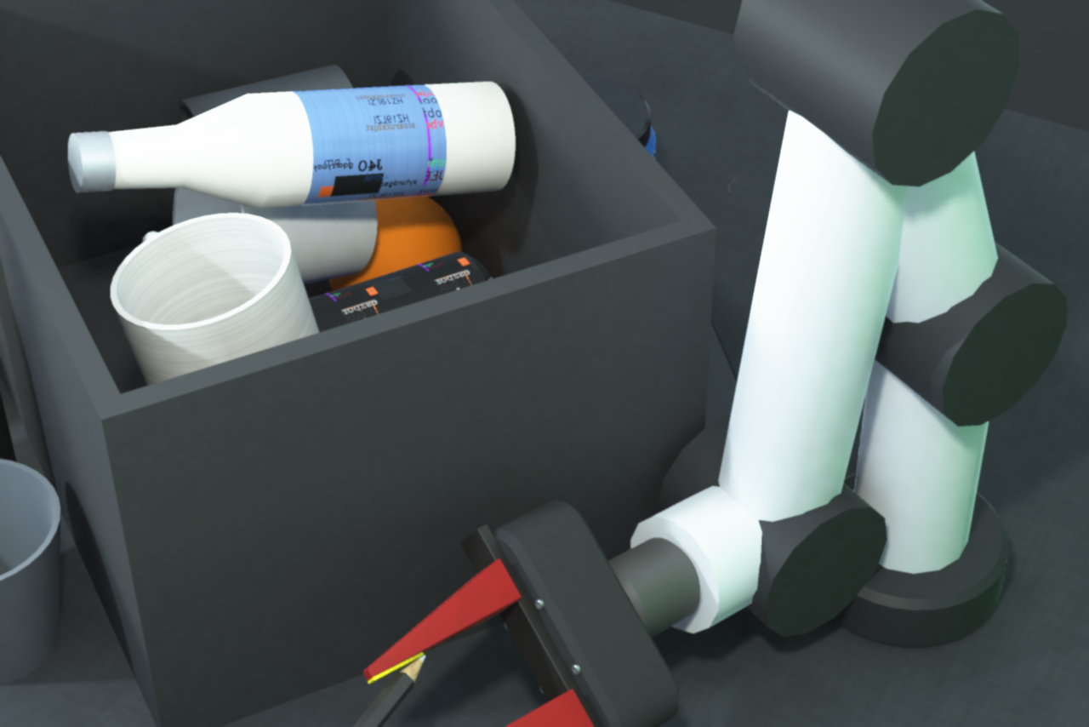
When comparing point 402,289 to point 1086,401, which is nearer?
point 402,289

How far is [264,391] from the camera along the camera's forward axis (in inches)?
37.38

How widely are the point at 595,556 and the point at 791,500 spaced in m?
0.10

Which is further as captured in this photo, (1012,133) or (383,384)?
(1012,133)

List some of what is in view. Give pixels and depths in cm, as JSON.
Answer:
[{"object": "bottle", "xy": [315, 147], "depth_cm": 110.9}]

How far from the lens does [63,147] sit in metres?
1.29

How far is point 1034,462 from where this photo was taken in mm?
1210

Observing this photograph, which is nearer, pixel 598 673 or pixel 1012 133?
pixel 598 673

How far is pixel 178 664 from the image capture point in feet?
3.38

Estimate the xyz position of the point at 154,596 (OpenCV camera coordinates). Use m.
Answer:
(-0.181, 0.108, 0.996)

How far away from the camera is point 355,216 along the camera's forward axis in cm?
119.8

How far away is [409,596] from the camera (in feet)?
3.53

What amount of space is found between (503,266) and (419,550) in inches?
10.50

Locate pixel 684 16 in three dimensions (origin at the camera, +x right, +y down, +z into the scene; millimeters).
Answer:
(207, -513, 3183)

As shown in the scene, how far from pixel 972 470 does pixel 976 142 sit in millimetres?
231

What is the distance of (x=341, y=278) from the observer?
1.26m

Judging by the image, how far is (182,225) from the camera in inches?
41.37

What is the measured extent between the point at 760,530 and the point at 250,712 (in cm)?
27.0
